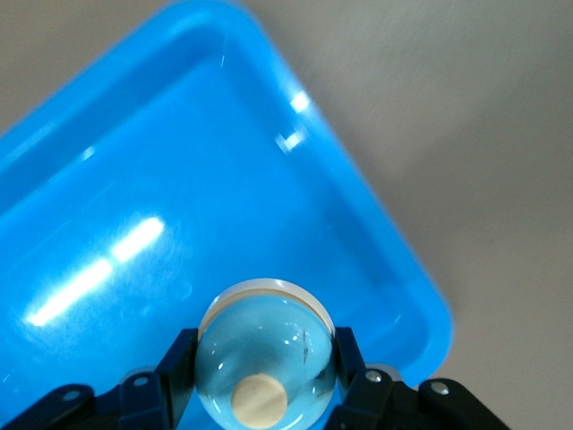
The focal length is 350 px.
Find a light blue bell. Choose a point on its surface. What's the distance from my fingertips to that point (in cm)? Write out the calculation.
Where the fingertips would meet: at (265, 342), depth ≈ 16.4 cm
Light blue bell: at (269, 344), depth ≈ 12.9 cm
Forward = object depth - fingertip depth = 12.9 - 16.4 = -3.5 cm
Right of the fingertips ≈ 0.4 cm
Down from the fingertips ≈ -1.2 cm
Distance = √(forward² + right² + down²) = √((-3.5)² + 0.4² + (-1.2)²) = 3.7 cm
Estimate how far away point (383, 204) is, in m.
0.233
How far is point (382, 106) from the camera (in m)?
0.224
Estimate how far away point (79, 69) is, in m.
0.219
